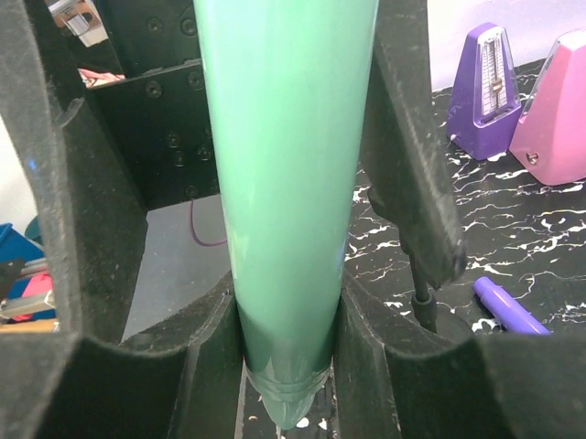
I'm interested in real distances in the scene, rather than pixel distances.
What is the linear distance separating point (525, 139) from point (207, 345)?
0.64m

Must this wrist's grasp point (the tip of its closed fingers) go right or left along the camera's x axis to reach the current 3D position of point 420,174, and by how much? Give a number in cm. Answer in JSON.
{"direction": "right", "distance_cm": 3.1}

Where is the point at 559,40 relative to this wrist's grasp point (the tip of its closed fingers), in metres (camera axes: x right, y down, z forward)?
(0.334, -0.248, 0.295)

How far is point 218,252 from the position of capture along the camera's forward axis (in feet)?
2.33

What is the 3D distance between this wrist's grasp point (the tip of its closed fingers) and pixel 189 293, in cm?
56.9

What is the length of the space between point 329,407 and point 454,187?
404 mm

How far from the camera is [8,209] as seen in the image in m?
1.99

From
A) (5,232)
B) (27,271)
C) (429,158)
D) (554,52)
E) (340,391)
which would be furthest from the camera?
(5,232)

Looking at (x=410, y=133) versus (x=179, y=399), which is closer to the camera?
(x=179, y=399)

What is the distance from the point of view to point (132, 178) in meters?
0.13

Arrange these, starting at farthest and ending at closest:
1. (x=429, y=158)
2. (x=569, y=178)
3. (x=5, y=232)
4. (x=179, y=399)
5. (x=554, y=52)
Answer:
1. (x=5, y=232)
2. (x=569, y=178)
3. (x=554, y=52)
4. (x=429, y=158)
5. (x=179, y=399)

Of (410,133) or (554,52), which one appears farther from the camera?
(554,52)

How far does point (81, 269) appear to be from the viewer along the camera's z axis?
8.1cm

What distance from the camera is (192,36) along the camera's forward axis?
12.7 centimetres

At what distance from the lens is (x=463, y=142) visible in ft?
2.10

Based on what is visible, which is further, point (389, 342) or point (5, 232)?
point (5, 232)

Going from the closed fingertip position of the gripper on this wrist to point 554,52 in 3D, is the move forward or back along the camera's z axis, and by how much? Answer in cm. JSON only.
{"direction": "forward", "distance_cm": 30.2}

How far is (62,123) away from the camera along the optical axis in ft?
0.29

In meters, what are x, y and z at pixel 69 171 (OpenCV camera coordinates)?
(-0.054, -0.012, 0.085)

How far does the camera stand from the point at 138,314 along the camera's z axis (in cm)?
68.5

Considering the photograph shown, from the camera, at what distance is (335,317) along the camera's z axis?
0.11 m

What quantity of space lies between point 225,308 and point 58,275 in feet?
0.13

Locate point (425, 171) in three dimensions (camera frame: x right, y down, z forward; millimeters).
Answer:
(31, -12, 84)

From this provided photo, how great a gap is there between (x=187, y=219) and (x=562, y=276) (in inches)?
27.26

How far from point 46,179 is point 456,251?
95 millimetres

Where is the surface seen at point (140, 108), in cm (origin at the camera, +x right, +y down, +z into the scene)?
(-5.3, -4.0, 12.3)

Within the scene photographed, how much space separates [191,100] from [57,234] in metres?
0.07
